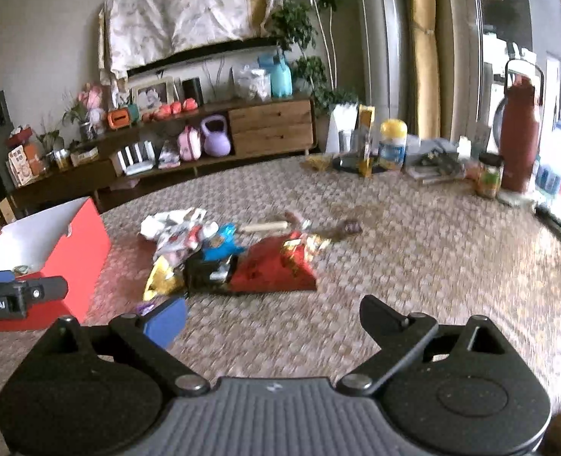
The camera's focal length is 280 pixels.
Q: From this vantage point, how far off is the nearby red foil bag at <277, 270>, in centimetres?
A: 33.0 cm.
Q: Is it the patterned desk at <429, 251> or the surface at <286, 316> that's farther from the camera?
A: The patterned desk at <429, 251>.
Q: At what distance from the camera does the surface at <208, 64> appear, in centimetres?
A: 171.9 cm.
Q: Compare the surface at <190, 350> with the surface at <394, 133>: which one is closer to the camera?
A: The surface at <190, 350>.
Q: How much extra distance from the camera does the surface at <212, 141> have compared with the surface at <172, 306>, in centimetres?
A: 159.6 cm.
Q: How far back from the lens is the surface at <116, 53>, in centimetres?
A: 141.1 cm.
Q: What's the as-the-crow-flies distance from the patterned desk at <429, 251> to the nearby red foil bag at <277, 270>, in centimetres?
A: 23.6 cm.
